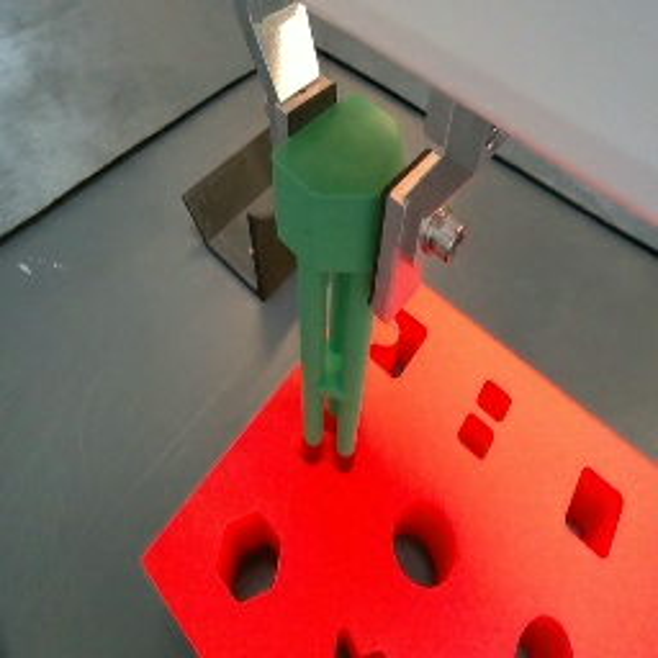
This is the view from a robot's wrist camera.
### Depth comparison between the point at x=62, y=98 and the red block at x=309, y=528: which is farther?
The point at x=62, y=98.

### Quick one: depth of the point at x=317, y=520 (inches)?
8.8 in.

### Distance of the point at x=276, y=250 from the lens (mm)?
341 mm.

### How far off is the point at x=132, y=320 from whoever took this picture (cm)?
35.0 cm.

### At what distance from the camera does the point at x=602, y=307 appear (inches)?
14.2 in.

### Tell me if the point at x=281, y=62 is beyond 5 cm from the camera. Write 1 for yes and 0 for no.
1

